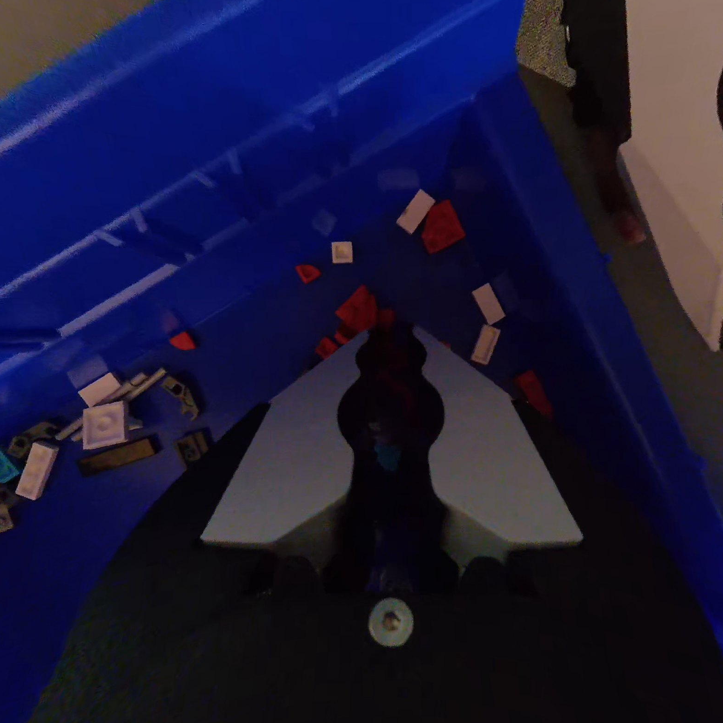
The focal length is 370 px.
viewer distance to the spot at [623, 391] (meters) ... 0.11
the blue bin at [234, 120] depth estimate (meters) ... 0.07
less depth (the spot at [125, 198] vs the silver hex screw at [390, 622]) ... silver hex screw at [390, 622]
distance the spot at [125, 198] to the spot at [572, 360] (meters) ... 0.13
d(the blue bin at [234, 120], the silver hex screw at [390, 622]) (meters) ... 0.09
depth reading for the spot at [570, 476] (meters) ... 0.07
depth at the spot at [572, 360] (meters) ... 0.12
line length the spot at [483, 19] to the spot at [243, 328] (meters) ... 0.12
